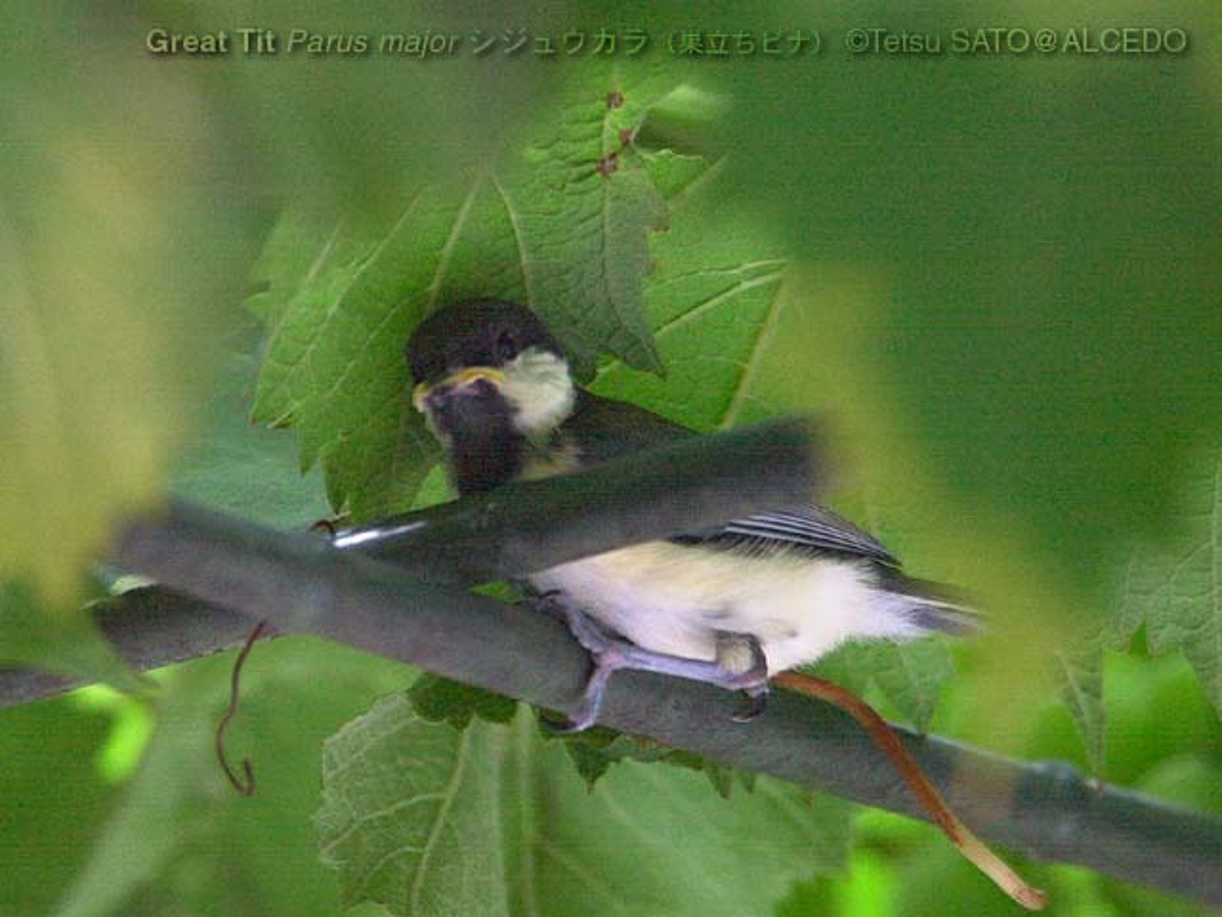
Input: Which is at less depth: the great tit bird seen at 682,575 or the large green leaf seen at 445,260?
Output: The large green leaf.
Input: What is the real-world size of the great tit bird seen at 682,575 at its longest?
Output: ~4.7 inches.
